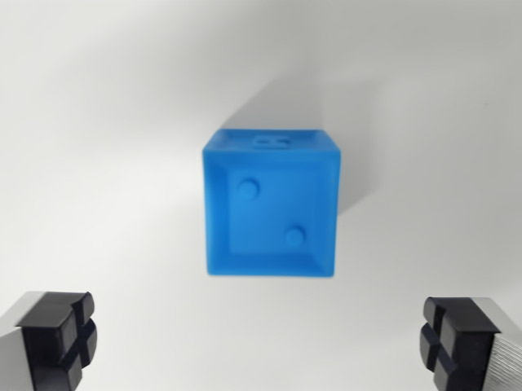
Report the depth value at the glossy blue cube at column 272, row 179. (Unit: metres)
0.163 m

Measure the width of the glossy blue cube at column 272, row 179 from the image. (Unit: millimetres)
52 mm

